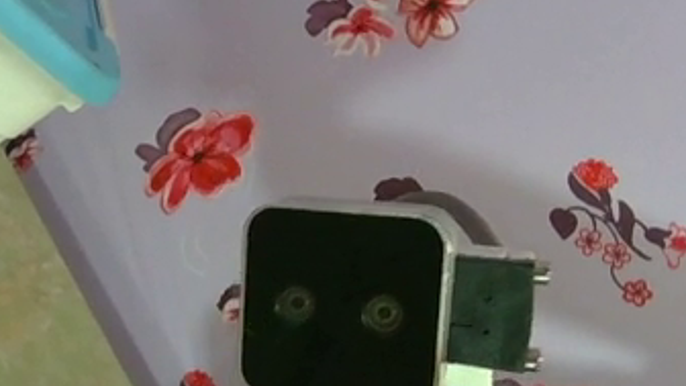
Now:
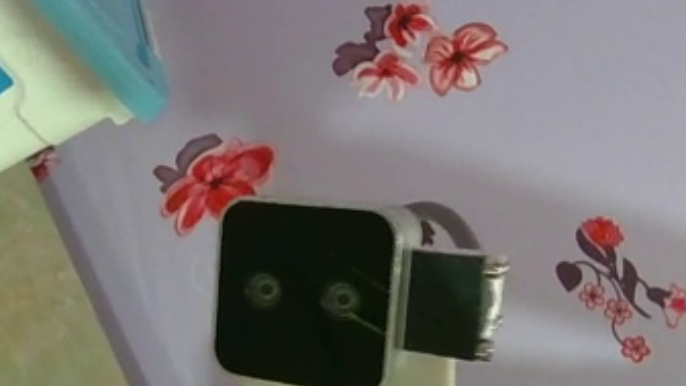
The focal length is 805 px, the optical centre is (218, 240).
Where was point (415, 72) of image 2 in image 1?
[390, 25]
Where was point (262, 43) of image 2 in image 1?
[232, 10]
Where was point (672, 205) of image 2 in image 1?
[666, 140]
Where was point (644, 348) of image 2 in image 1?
[645, 291]
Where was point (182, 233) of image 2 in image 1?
[169, 211]
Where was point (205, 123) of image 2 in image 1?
[182, 96]
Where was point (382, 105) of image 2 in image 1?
[359, 62]
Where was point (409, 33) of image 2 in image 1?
out of view
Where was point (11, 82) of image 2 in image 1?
out of view
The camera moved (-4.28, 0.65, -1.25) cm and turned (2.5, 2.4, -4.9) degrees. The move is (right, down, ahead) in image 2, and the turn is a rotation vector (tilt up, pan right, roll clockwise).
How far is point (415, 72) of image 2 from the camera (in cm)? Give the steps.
Same point in image 1: (390, 25)
Lens distortion: small
Without the rotation = (390, 25) rotated by (-2.5, -2.4, 4.9) degrees = (369, 78)
Parallax in x = 369 − 415 = -46 px
Pixels from centre = 369 − 218 = 151 px
Depth = (focal length × move right − pixels from centre × move ahead) / parallax = (805 × (-4.28) − 151 × (-1.25)) / (-46) = (-3445.4 − (-188.75)) / (-46) = -3256.65 / (-46) = 70.8 cm
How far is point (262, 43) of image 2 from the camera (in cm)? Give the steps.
Same point in image 1: (232, 10)
Lens distortion: small
Without the rotation = (232, 10) rotated by (-2.5, -2.4, 4.9) degrees = (216, 48)
Parallax in x = 216 − 262 = -46 px
Pixels from centre = 216 − 218 = -2 px
Depth = (focal length × move right − pixels from centre × move ahead) / parallax = (805 × (-4.28) − (-2) × (-1.25)) / (-46) = (-3445.4 − 2.5) / (-46) = -3447.9 / (-46) = 75.0 cm
